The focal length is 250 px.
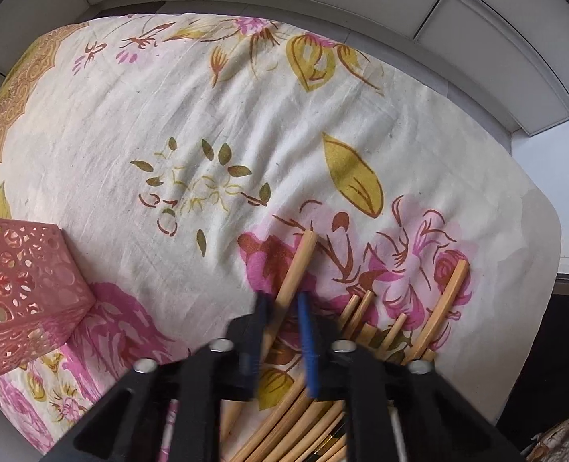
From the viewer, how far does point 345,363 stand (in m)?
0.072

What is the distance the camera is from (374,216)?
12.6 centimetres

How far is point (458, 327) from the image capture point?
0.122 m

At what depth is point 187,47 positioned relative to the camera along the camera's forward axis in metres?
0.132

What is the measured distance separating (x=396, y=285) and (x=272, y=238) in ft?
0.237

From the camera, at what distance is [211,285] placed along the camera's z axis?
0.402ft

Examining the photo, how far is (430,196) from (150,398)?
16.2 centimetres

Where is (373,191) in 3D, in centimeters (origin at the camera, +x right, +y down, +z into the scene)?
(4.8, -2.2, 12.6)

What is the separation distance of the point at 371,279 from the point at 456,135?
4.57 inches

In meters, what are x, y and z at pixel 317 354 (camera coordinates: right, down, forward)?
(0.011, 0.043, 0.077)

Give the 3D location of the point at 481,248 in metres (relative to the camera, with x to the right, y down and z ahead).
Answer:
(0.130, 0.010, 0.125)

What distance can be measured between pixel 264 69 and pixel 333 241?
112mm

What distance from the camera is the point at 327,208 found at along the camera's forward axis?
126 mm

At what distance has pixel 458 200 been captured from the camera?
0.414 feet

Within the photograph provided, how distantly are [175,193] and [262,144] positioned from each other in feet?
0.177

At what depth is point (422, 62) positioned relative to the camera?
0.448m

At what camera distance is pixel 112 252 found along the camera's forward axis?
12.3 cm

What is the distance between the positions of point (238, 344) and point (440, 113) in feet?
0.589
